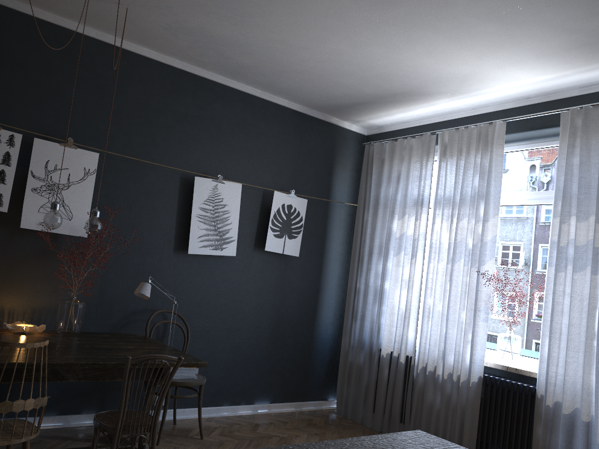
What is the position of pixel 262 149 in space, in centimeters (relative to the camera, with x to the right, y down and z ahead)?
(-35, -71, 506)

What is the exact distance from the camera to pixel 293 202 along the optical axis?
5.15 meters

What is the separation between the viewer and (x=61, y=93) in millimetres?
3983

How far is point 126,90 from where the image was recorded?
428 centimetres

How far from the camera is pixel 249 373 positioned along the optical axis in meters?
4.97

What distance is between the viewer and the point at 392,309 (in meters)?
4.98

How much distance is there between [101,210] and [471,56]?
2.97 metres

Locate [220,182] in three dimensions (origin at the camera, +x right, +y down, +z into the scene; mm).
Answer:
(-691, -368, 4677)

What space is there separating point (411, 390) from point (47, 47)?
157 inches

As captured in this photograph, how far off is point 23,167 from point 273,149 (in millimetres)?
2197

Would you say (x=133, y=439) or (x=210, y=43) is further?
(x=210, y=43)

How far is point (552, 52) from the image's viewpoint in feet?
11.7

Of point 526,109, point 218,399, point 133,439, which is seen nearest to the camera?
point 133,439

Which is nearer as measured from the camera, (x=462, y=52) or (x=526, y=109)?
(x=462, y=52)

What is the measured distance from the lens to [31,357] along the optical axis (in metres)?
2.83

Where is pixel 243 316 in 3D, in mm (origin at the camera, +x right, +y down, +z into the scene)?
(-519, 855, 4935)

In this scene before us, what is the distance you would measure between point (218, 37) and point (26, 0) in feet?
4.39

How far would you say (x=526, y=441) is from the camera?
3814mm

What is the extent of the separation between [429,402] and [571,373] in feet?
4.09

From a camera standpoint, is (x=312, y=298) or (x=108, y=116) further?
(x=312, y=298)

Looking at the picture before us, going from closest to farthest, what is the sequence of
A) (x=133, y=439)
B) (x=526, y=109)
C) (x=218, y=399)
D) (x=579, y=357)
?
(x=133, y=439) < (x=579, y=357) < (x=526, y=109) < (x=218, y=399)

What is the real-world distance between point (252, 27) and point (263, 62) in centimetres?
61

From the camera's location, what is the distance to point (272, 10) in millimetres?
3464
